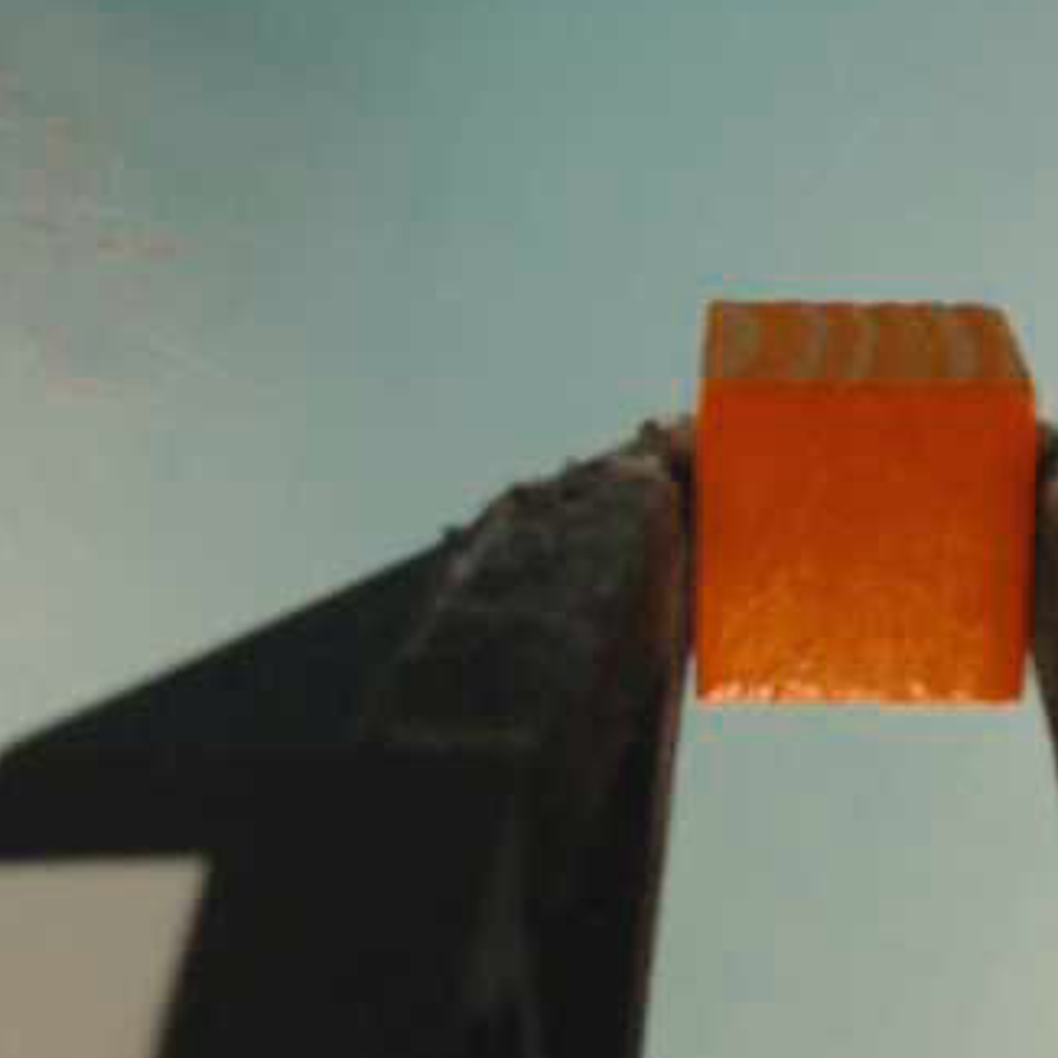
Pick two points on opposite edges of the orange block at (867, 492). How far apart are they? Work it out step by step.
Actual size ≈ 2.9 cm
Endpoints: (867, 304), (867, 701)
Size in the image = 701 − 304 = 397 px
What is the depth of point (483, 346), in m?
0.338
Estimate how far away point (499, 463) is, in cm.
34.2
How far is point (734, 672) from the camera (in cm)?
14.4
